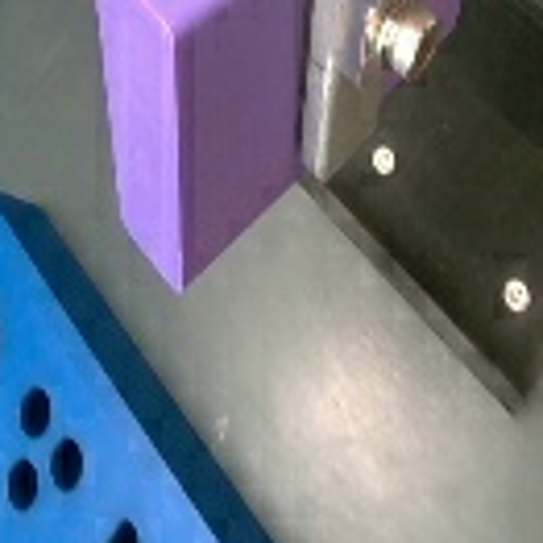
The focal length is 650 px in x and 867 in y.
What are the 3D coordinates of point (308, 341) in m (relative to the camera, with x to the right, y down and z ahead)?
(0.018, 0.026, 0.326)

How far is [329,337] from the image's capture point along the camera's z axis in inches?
12.71

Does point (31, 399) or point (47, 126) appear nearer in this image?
point (31, 399)

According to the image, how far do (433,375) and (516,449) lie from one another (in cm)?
4.2

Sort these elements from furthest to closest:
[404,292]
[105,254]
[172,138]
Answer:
[105,254] → [404,292] → [172,138]

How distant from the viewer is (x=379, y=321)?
316 millimetres

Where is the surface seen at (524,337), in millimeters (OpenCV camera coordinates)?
(110, 21, 287)

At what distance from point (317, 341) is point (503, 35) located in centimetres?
13.7

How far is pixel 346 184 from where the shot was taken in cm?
32.2

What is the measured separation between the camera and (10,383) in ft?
1.06

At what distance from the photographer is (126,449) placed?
11.71 inches

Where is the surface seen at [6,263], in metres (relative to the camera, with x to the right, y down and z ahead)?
(-0.137, -0.003, 0.331)

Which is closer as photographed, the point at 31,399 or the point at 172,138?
the point at 172,138

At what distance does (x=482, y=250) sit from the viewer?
0.30 metres

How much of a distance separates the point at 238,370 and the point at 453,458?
0.11 meters

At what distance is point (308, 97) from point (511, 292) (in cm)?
18.2

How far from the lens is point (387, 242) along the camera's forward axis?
31.2 cm

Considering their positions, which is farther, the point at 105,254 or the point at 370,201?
the point at 105,254

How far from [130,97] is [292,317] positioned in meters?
0.22

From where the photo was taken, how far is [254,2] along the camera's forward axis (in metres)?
0.11

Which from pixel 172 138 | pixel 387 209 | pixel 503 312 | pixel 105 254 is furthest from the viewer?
pixel 105 254

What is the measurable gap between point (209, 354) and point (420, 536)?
0.12 meters

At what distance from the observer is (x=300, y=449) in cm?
32.2
